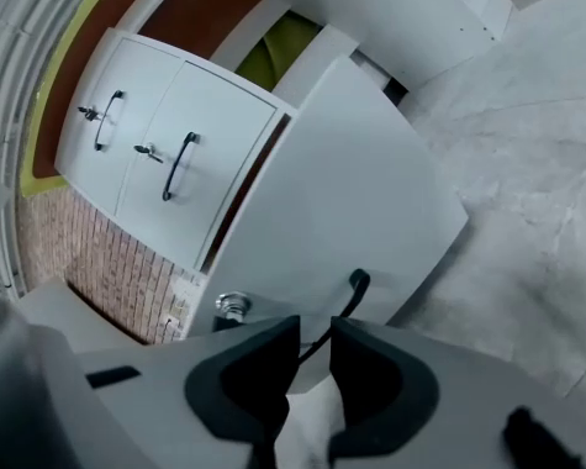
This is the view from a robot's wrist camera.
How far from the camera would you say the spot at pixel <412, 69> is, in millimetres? The spot at pixel <412, 69> sits about 443 millimetres away.
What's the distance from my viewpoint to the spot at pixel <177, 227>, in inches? Its depth is about 11.5 inches.
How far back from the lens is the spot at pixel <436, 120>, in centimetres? Close to 32.6 centimetres.
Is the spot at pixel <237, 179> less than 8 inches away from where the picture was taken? nope
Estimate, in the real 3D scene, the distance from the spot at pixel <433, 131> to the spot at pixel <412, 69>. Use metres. 0.390 metres
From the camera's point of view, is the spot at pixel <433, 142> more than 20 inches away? nope
